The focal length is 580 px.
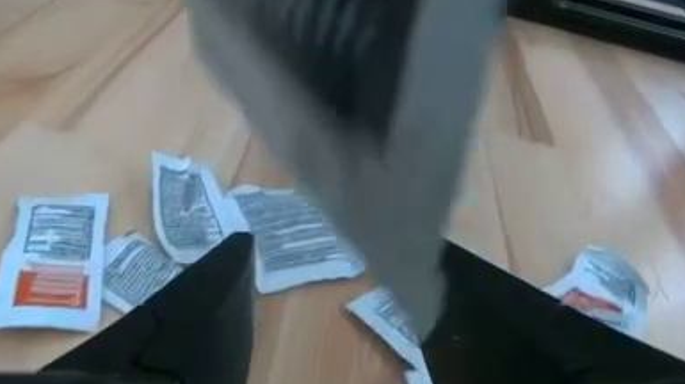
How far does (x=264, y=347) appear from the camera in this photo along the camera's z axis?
0.188 metres

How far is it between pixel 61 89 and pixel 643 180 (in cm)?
31.7

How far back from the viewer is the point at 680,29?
53.0 centimetres

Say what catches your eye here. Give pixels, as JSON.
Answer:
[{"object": "blurred packet", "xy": [331, 32]}]

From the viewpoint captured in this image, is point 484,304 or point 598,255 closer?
point 484,304

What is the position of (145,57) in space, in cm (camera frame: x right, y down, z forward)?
(-11.1, -7.5, 30.9)

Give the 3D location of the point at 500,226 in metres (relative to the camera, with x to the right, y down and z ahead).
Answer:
(0.071, 0.015, 0.273)

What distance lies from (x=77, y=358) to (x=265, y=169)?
0.662 ft

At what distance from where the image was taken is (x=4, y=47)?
0.921ft

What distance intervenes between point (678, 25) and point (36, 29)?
1.735 feet

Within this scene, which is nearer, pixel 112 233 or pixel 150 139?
pixel 112 233

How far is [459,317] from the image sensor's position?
86 millimetres

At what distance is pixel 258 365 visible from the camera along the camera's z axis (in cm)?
18.3

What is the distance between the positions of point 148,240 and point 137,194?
1.07 inches

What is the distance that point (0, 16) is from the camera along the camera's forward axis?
0.994 ft

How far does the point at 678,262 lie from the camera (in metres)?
0.287

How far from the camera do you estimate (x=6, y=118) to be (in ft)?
0.786

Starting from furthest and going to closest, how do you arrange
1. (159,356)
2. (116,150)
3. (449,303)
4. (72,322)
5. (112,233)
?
(116,150) > (112,233) > (72,322) > (449,303) > (159,356)
